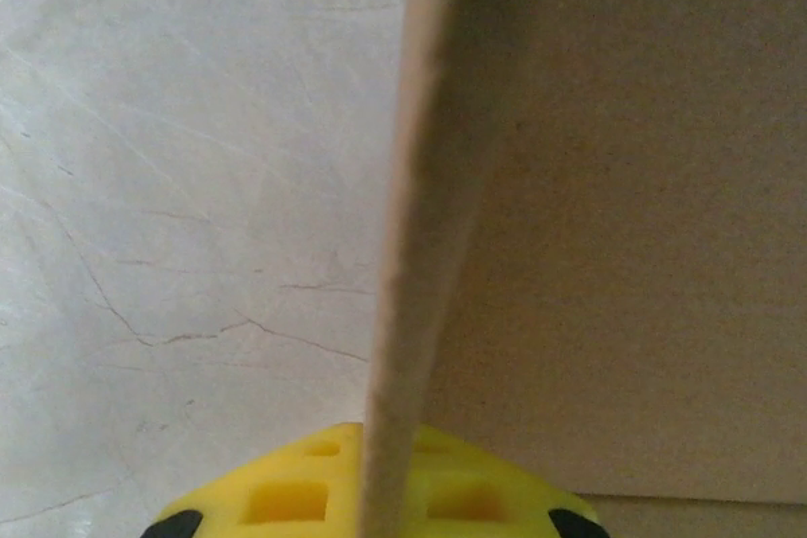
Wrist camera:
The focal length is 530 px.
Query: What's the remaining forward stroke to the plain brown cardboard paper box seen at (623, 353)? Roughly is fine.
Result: 6 cm.
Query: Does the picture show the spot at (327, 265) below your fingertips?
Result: No.
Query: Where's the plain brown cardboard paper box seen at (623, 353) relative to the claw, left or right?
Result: Right.
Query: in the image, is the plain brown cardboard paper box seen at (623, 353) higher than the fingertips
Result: Yes.
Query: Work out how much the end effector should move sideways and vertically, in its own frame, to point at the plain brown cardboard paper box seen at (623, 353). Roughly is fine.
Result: Right by 7 cm, down by 2 cm.
